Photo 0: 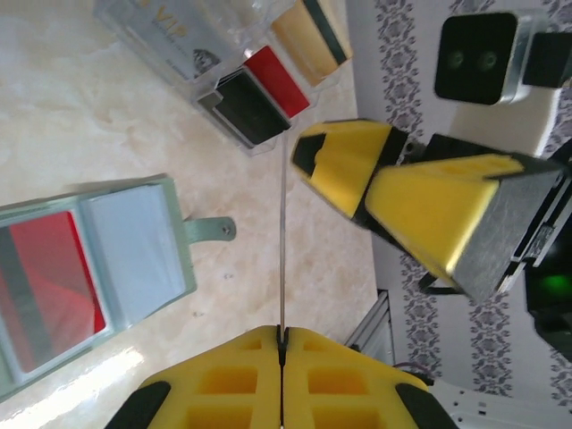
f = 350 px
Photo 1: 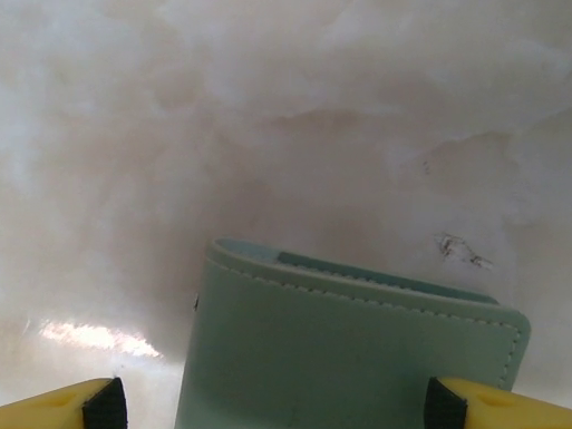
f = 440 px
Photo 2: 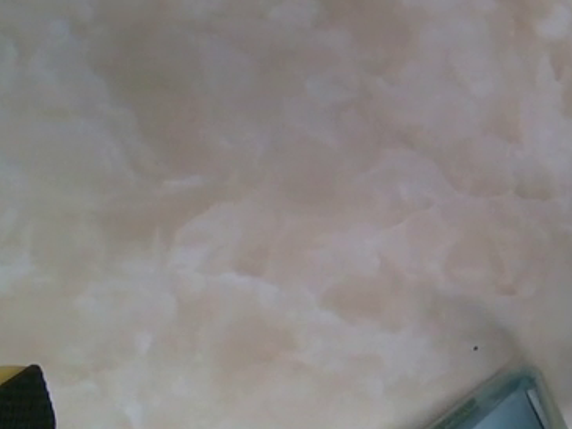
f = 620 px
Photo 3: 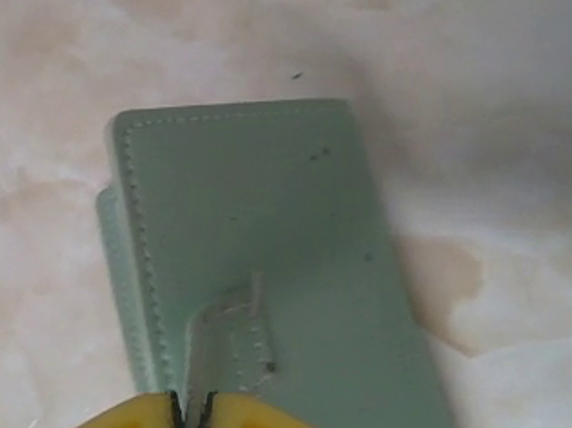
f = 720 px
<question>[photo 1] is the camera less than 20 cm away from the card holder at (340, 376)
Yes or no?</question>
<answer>yes</answer>
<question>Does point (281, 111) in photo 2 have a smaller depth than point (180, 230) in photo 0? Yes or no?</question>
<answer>yes</answer>
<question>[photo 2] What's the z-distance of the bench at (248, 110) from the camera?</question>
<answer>roughly 23.5 cm</answer>
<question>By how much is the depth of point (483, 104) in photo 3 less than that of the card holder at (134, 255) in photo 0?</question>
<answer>7.3 cm</answer>
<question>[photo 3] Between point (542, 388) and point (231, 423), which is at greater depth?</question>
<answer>point (542, 388)</answer>
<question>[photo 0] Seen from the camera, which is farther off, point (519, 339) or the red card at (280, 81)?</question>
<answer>point (519, 339)</answer>
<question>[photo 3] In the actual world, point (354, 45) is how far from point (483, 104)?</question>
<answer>roughly 3.8 cm</answer>
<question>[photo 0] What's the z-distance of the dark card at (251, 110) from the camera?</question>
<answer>roughly 34.5 cm</answer>
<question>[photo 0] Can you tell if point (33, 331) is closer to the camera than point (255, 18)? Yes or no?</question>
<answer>yes</answer>
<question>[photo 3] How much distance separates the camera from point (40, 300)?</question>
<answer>roughly 22.3 cm</answer>
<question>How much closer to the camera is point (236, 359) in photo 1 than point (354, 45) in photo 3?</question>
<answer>10.6 cm</answer>
